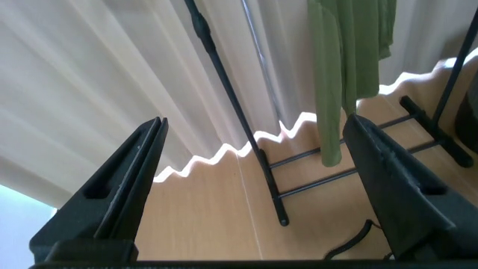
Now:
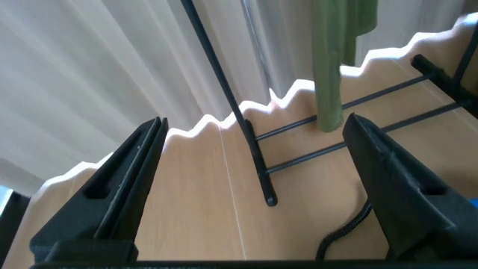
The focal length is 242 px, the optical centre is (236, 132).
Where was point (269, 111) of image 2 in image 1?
[279, 142]
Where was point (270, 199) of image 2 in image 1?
[283, 220]
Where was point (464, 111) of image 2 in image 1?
[441, 149]
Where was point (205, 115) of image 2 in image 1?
[224, 144]
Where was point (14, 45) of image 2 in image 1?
[80, 102]
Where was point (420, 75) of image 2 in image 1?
[407, 113]
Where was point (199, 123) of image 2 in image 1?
[219, 151]
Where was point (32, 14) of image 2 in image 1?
[98, 81]
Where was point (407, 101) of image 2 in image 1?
[395, 136]
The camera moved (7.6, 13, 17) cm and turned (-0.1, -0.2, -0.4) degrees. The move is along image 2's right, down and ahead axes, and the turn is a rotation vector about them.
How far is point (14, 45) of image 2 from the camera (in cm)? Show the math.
Same point in image 1: (80, 102)
Lens distortion: small
With the camera's turn undone = (80, 102) rotated by (0.1, 0.2, 0.4) degrees = (81, 101)
Disparity in x = 81 − 14 = 67 px
Pixels from centre = 81 − 236 = -155 px
Depth = (focal length × move right − pixels from centre × move ahead) / disparity = (242 × 7.6 − (-155) × 17) / 67 = (1839.2 − (-2635)) / 67 = 4474.2 / 67 = 66.8 cm
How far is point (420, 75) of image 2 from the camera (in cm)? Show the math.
Same point in image 1: (407, 113)
Lens distortion: small
With the camera's turn undone = (407, 113) rotated by (0.1, 0.2, 0.4) degrees = (408, 114)
Disparity in y = 114 − 75 = 39 px
Pixels from centre = 114 − 132 = -18 px
Depth = (focal length × move down − pixels from centre × move ahead) / disparity = (242 × 13 − (-18) × 17) / 39 = (3146 − (-306)) / 39 = 3452 / 39 = 88.5 cm
